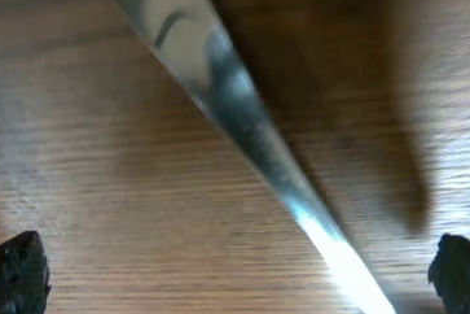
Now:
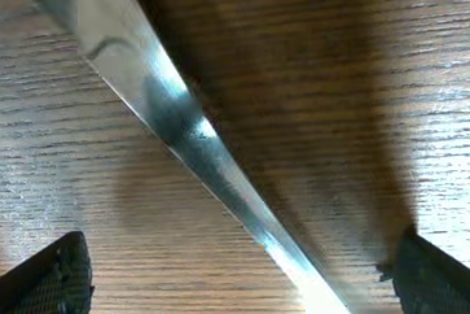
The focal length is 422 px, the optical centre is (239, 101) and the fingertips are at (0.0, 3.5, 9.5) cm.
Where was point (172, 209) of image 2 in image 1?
[174, 218]
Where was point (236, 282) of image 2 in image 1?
[231, 283]
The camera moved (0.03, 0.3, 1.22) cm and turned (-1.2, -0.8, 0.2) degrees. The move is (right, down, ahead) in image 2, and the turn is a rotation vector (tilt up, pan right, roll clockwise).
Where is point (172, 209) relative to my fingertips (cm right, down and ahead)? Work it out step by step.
Match in image 1: (174, 218)
Lens distortion: small
Corrected for the turn = (174, 218) rotated by (1.2, 0.8, -0.2) degrees = (181, 209)
Disparity in x = 181 - 172 = 9 px, too small to triangulate
Estimated depth ≈ 10.0 cm
Right of the camera = (x - centre x) · depth / focal length = (172 - 239) · 10.0 / 422 = -1.6 cm
Down from the camera = (y - centre y) · depth / focal length = (209 - 101) · 10.0 / 422 = 2.6 cm
Offset = (right, down, depth) - fingertips = (-1.6, 2.6, 10.0) - (0.0, 3.5, 9.5) = (-1.6, -0.9, 0.5) cm
Would the fingertips close on that exact spot? maybe
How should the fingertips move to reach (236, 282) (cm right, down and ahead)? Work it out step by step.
Match in image 1: (231, 283)
Lens distortion: small
Corrected for the turn = (231, 283) rotated by (1.2, 0.8, -0.2) degrees = (238, 273)
Disparity in y = 273 - 282 = -9 px, too small to triangulate
Estimated depth ≈ 10.6 cm
Right of the camera = (x - centre x) · depth / focal length = (236 - 239) · 10.6 / 422 = -0.1 cm
Down from the camera = (y - centre y) · depth / focal length = (282 - 101) · 10.6 / 422 = 4.5 cm
Offset = (right, down, depth) - fingertips = (-0.1, 4.5, 10.6) - (0.0, 3.5, 9.5) = (-0.1, 1.0, 1.1) cm
Would the fingertips close on that exact spot? maybe
